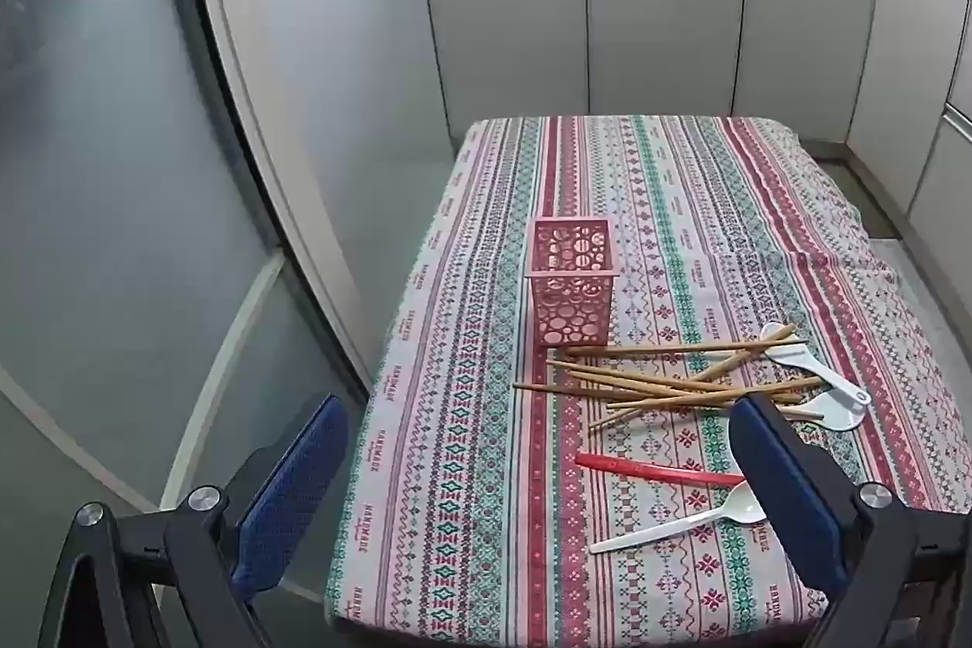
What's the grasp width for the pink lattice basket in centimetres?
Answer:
About 6.7 cm
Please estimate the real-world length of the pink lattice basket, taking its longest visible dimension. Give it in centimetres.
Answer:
About 11.8 cm
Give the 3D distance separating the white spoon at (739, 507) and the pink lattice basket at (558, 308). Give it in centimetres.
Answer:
About 22.9 cm
